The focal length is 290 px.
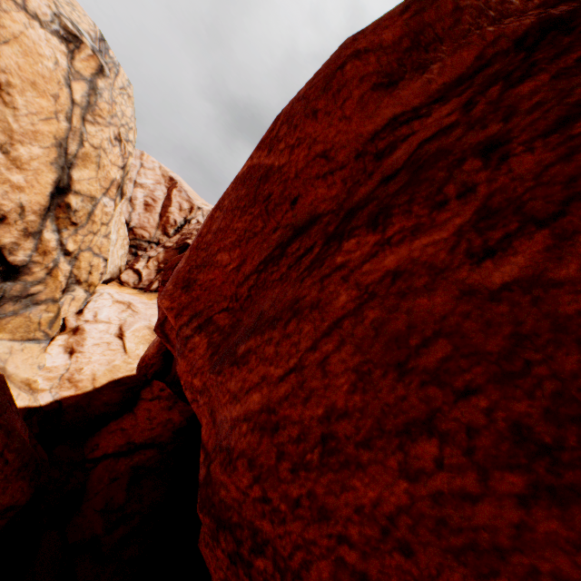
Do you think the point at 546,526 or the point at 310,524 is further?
the point at 310,524

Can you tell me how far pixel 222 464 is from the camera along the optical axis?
2.43 m

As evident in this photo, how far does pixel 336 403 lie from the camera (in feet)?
6.26

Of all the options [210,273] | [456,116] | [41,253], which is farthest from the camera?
[41,253]

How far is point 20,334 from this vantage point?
1688 cm

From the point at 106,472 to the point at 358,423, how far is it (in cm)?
1943

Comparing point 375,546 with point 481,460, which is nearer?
point 481,460

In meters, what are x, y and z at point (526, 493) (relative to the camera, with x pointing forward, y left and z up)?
(1.28, -1.04, -0.89)

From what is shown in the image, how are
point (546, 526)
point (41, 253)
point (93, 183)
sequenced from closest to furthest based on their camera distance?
point (546, 526)
point (41, 253)
point (93, 183)

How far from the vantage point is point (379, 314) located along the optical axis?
6.54 ft

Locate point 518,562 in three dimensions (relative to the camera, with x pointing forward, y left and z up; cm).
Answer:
(125, -98, -117)

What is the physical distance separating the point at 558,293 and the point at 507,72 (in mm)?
1992

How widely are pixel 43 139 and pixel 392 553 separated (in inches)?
818

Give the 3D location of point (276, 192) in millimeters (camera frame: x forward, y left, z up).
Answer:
(3141, 152, 1065)

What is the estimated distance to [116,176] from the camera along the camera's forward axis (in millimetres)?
20375

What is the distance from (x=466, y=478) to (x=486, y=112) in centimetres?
246

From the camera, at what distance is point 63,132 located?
15.6 meters

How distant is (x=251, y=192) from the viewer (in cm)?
345

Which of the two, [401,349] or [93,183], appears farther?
[93,183]

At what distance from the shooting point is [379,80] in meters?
2.64

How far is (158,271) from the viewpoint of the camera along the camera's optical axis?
2584 cm

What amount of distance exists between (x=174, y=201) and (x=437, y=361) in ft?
128

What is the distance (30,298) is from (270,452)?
68.8 feet
